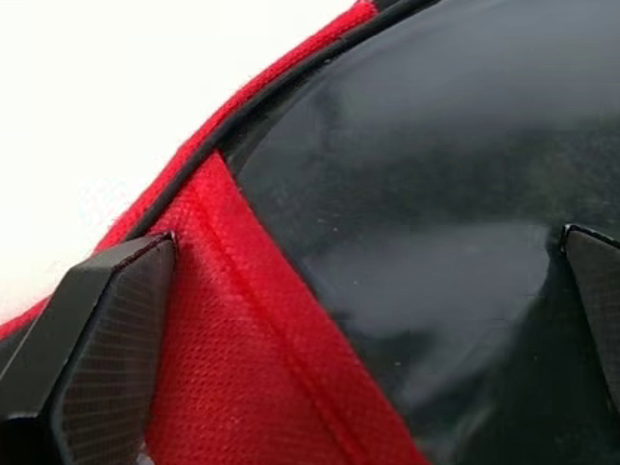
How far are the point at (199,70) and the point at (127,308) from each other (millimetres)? About 65 millimetres.
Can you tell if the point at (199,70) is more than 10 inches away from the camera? no
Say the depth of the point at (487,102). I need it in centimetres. Close to 11.1 centimetres.
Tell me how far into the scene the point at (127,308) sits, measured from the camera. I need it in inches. The camera is 3.1 inches from the point at (127,308).
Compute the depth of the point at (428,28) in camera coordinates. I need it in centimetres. About 11.5 centimetres.
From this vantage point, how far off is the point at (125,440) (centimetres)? 7.6 centimetres.
